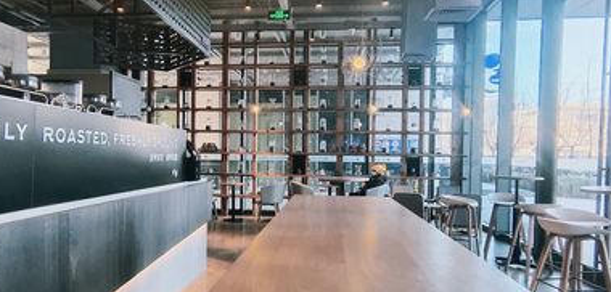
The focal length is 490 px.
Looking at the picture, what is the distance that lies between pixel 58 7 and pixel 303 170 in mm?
5186

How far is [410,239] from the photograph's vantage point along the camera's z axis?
1.89 m

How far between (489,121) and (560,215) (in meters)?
4.32

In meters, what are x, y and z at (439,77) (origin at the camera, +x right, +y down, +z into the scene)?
(2.61, -1.33, 9.78)

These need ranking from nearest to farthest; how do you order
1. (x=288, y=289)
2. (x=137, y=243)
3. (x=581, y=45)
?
(x=288, y=289), (x=137, y=243), (x=581, y=45)

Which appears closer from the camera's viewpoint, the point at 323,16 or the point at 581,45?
the point at 581,45

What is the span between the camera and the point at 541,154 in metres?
5.84

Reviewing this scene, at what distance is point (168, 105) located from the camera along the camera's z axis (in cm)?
1042

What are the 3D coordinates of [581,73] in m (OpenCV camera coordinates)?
(3.00, -0.79, 5.56)

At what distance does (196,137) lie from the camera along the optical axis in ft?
34.1

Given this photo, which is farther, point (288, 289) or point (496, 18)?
point (496, 18)

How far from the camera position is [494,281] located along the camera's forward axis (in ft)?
4.23

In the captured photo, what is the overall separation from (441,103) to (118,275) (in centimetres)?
774

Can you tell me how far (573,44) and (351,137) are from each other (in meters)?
4.96

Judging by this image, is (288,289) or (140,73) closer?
(288,289)

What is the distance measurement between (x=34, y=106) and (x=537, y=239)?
18.6 feet

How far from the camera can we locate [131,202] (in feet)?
11.7

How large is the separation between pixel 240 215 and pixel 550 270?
604cm

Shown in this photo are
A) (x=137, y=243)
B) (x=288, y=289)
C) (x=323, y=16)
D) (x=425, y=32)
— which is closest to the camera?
(x=288, y=289)

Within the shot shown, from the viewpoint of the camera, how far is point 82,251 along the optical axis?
9.16ft

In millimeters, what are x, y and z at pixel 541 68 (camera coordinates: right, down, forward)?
(2748, -907, 5940)

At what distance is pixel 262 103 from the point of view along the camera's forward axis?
1031cm

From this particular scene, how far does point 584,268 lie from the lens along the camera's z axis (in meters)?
5.23
